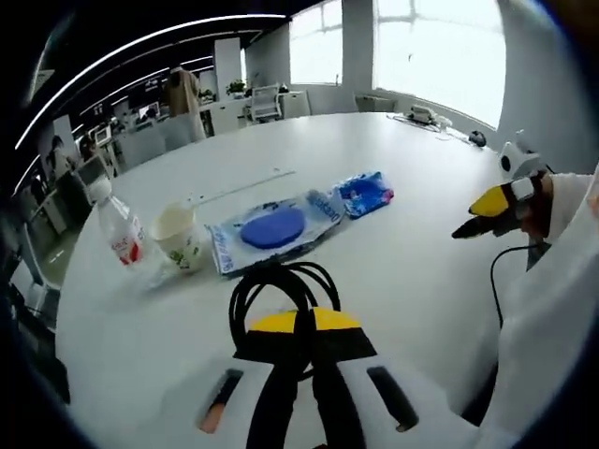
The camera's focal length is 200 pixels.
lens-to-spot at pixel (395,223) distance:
331 mm
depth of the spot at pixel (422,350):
163 mm
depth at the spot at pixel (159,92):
1858 mm
